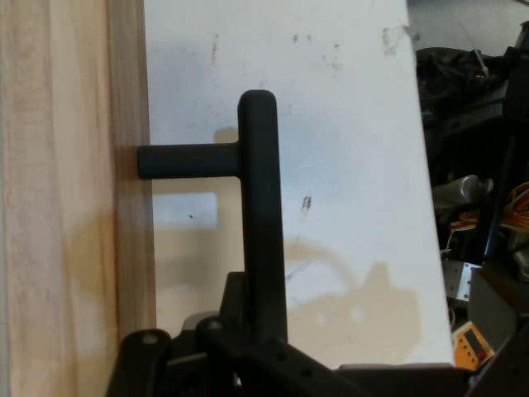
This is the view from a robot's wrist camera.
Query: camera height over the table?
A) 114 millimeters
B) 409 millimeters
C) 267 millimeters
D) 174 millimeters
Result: C
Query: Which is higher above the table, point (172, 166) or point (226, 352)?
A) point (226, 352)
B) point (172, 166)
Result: A
